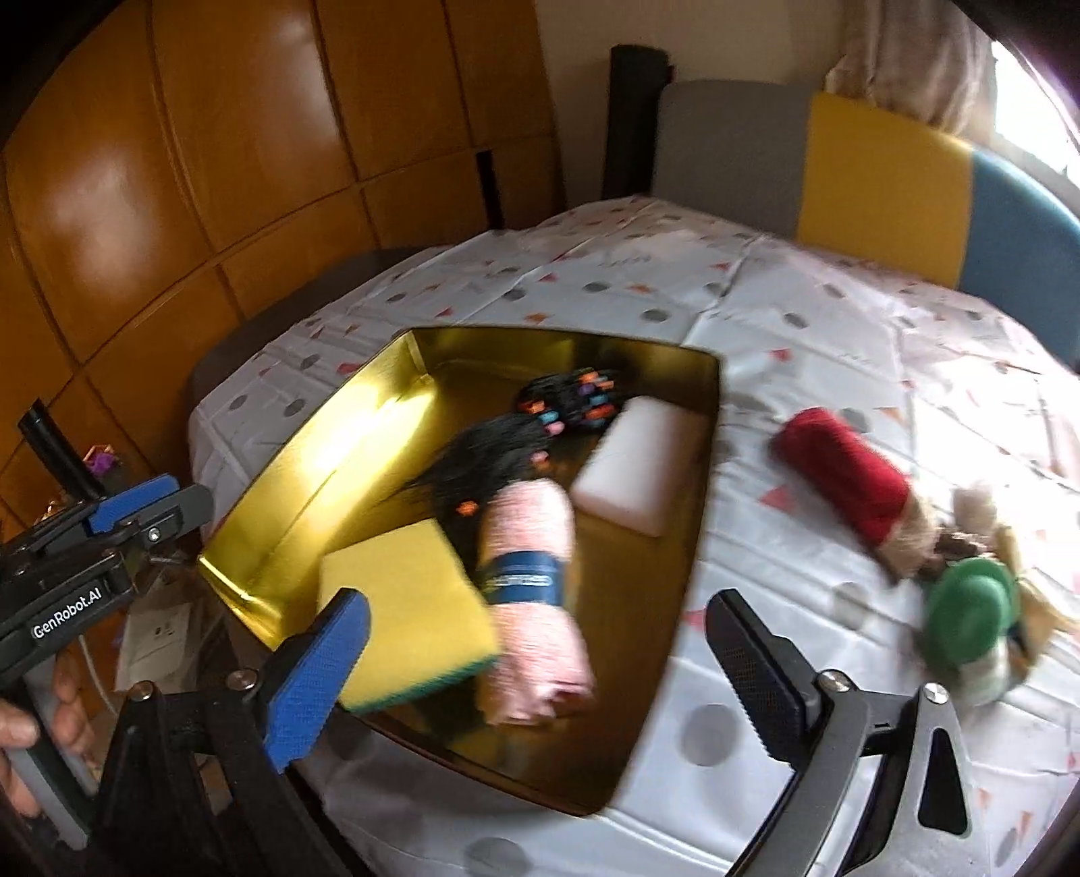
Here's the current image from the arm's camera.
Seen from the camera, does reaching the yellow sponge at [404, 594] from its right put the hand between the white sponge at [642, 465] and the yellow sponge at [404, 594]? yes
Trimming the picture from its right side, which would disappear sooner: the white sponge at [642, 465] or the yellow sponge at [404, 594]? the white sponge
Of the two sideways gaps around the gold tin tray at [324, 472], is the gap to the left border the smaller one? yes
